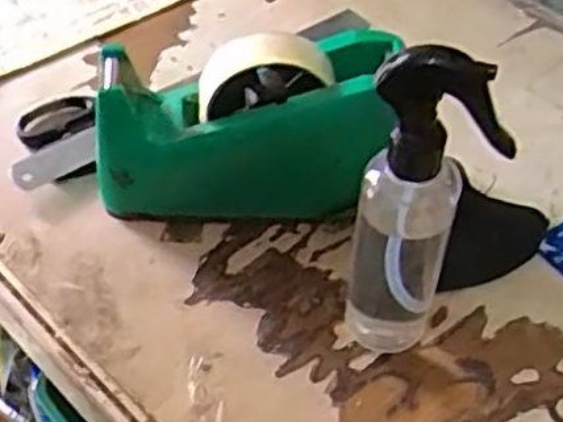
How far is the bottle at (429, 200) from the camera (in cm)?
42.2
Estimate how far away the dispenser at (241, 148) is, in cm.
52.0
